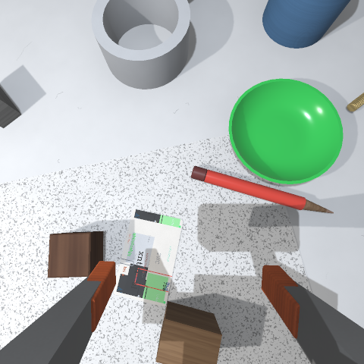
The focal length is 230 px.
Next: the block near (188, 336) or the card near (149, 257), which is closer to the camera? Tell me briefly.
Going with the block.
what's the real distance the bowl near (285, 131) to the card near (149, 257)
Answer in inches. Round it. Tell me briefly.
Roughly 8 in in a straight line.
Where along the depth axis is the cube near (74, 253), counting from the camera (inches)? Round it. Tell me briefly.
Close to 8 in.
